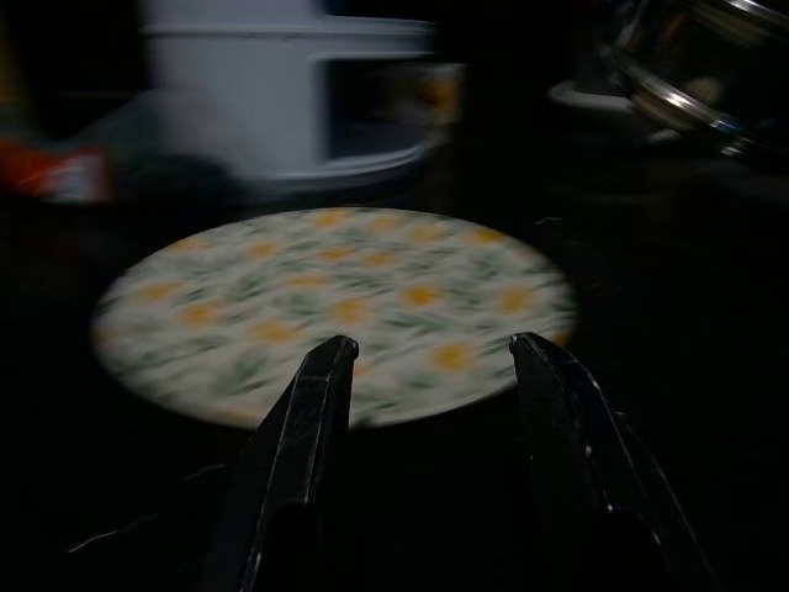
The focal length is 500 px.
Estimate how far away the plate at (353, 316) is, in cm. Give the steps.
Physical size ≈ 20.9 cm
Edges: (93, 324), (573, 310)
Size in the image = √((573 − 93)² + (324 − 310)²) = 480 px
Distance from the camera = focal length × physical size / size in the image = 500 × 20.9 / 480 = 21.8 cm
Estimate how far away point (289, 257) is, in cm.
26.7
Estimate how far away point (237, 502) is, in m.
0.067
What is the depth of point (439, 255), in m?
0.270
